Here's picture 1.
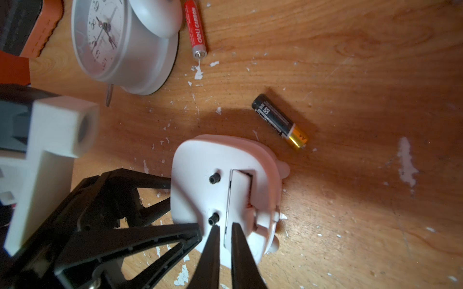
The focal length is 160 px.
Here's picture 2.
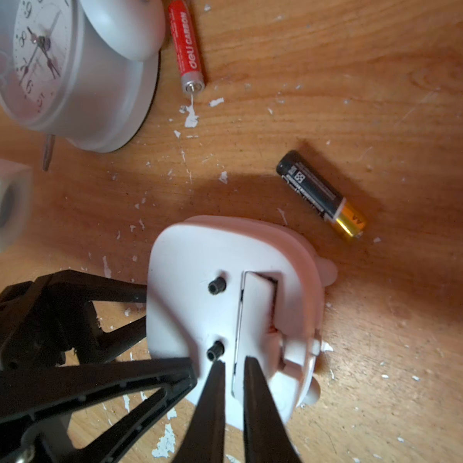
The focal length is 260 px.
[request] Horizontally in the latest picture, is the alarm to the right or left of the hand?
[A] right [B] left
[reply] B
